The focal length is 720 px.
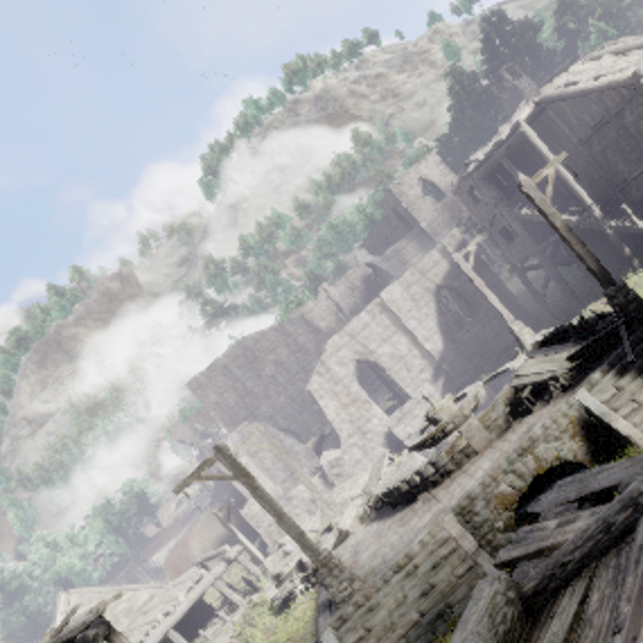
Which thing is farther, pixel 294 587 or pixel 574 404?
pixel 294 587

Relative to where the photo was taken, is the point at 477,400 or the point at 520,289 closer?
the point at 477,400

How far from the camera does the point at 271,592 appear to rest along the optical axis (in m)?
30.2

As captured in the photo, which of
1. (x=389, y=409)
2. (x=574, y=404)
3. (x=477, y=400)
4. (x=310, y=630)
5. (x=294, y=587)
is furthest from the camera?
(x=389, y=409)

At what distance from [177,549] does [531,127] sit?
36.8m

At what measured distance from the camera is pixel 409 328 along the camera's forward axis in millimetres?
42832

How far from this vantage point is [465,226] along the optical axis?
58898 millimetres

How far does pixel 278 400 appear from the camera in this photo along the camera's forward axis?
62.8m

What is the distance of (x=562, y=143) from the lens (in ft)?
115

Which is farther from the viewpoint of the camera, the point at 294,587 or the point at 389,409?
the point at 389,409

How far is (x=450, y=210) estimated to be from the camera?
68.8 meters

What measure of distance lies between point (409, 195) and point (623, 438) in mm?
55397

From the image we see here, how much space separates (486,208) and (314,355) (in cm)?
2759

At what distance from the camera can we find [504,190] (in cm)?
4090

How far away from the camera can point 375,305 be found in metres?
43.4

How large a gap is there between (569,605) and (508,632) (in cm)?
74

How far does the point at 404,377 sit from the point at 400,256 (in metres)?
28.1

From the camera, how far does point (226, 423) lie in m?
62.4

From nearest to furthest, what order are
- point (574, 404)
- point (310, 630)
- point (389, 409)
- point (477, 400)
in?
point (574, 404) < point (477, 400) < point (310, 630) < point (389, 409)

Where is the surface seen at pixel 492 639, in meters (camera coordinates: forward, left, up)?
(5.16, -1.30, -2.39)

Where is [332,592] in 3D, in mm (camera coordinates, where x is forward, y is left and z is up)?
(16750, -363, -6325)

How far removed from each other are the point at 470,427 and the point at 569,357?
3353 mm

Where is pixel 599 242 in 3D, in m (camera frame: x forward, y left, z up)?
(36.56, -14.84, 4.19)
